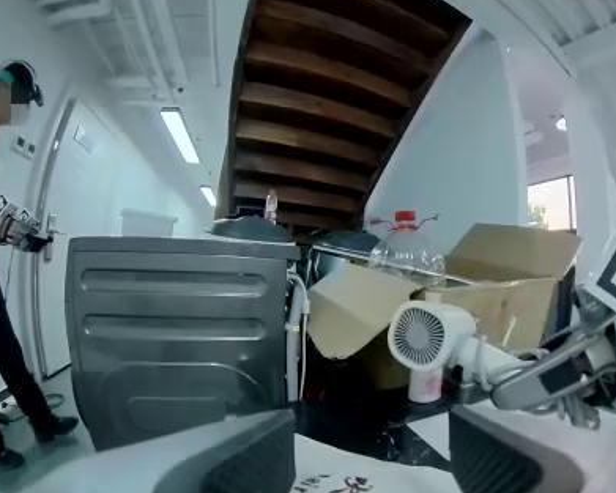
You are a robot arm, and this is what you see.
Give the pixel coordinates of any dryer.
[427, 336]
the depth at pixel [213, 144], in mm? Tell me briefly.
The depth is 3188mm.
